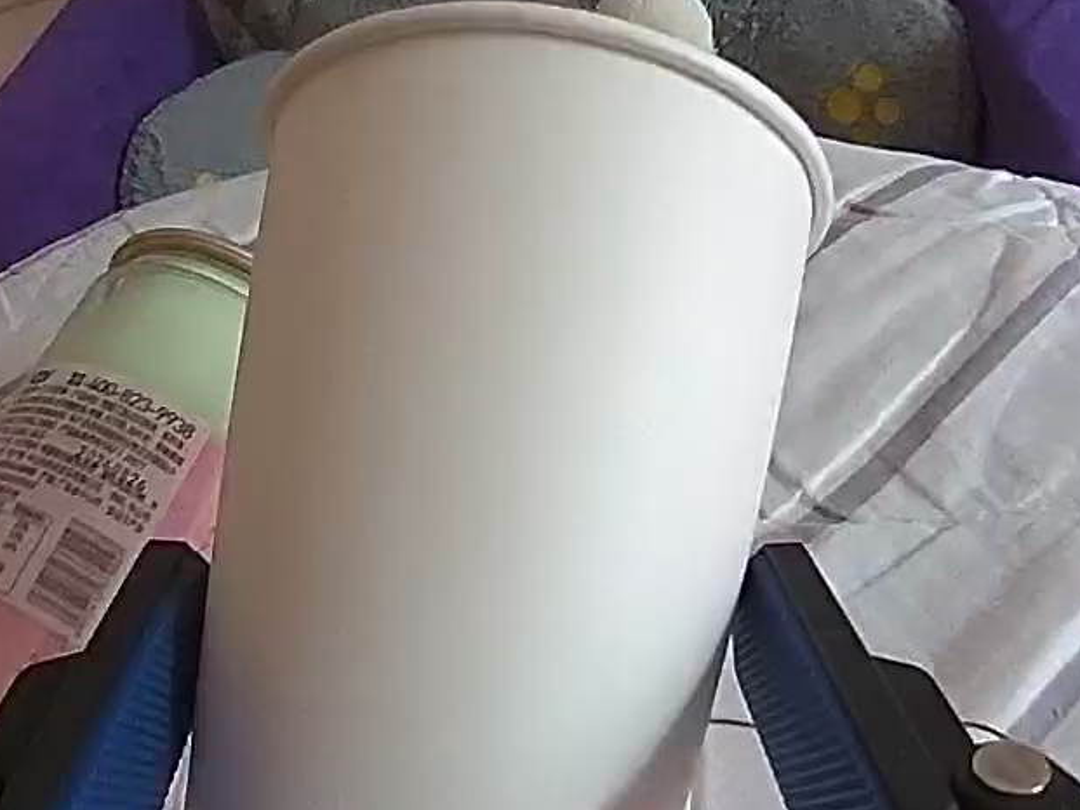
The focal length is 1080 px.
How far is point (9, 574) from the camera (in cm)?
18.1
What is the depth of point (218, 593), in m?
0.10
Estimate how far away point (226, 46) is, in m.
0.94
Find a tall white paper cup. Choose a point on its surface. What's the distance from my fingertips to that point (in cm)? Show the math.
Where the fingertips would meet: at (477, 593), depth ~ 12.9 cm
Tall white paper cup: at (541, 230), depth ~ 9.4 cm
Forward = object depth - fingertip depth = 9.4 - 12.9 = -3.5 cm
Right of the fingertips ~ 0.5 cm
Down from the fingertips ~ -4.2 cm
Straight-line distance = sqrt(forward**2 + right**2 + down**2) = sqrt((-3.5)**2 + 0.5**2 + (-4.2)**2) = 5.5 cm
